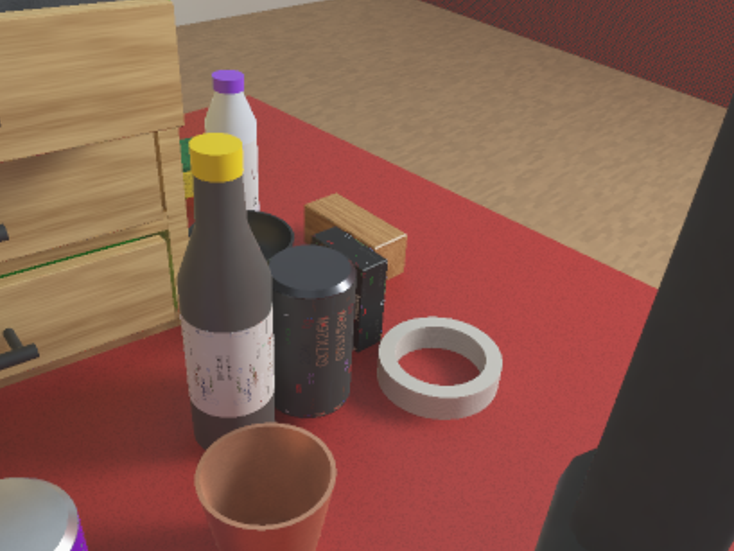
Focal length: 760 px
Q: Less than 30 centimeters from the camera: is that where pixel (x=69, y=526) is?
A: No.
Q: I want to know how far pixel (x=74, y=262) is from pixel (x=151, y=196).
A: Roughly 7.4 centimeters in a straight line.
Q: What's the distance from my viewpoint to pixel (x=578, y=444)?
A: Close to 58.4 centimeters.
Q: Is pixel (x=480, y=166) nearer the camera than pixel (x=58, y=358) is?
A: No.
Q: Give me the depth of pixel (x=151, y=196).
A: 58.8 centimeters from the camera.
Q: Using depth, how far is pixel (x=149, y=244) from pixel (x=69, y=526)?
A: Straight line: 27.6 centimeters.
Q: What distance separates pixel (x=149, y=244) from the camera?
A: Looks like 60.8 centimeters.
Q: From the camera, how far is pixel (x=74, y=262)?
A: Depth: 58.2 centimeters.
